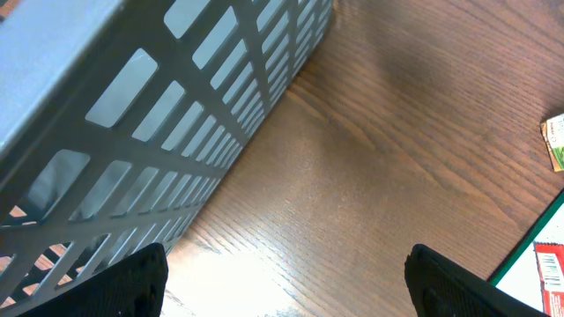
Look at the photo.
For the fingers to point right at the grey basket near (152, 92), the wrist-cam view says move up.
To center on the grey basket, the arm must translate left.
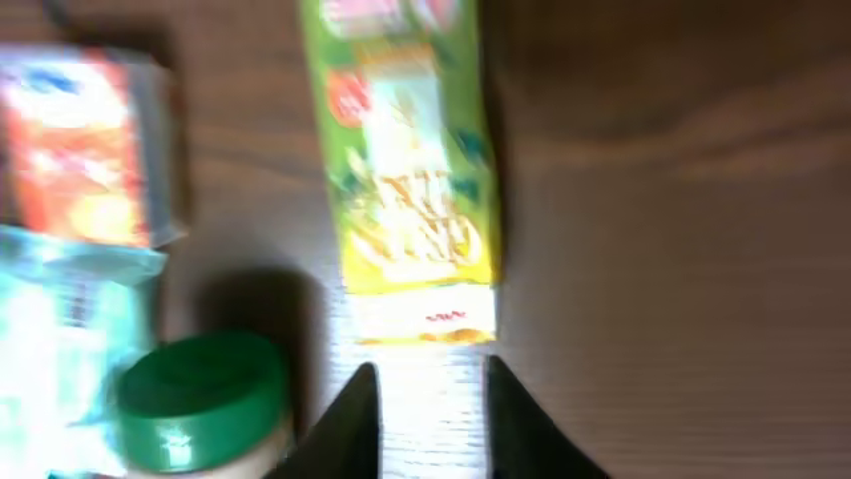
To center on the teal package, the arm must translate left.
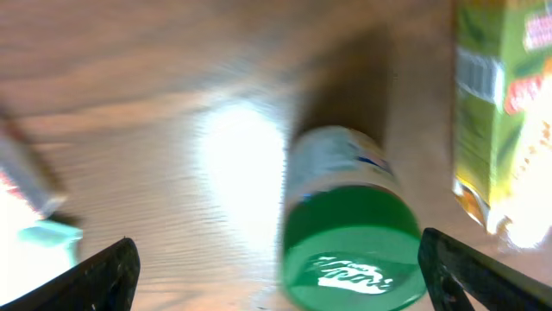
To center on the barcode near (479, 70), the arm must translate right.
